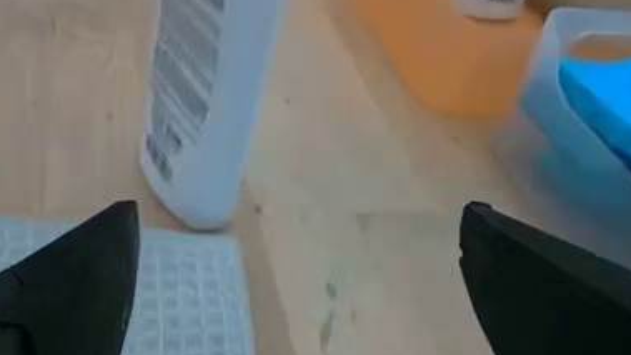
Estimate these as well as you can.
Input: I'm wondering how far the surface at x=42, y=267 is from the surface at x=188, y=155. I need it in cm.
Output: 14.2 cm
Input: What distance is the surface at x=42, y=267 from the camera at in cm?
Output: 7.1 cm
Input: How far is the surface at x=395, y=325 away from the surface at x=445, y=185 in cm?
Output: 9.6 cm
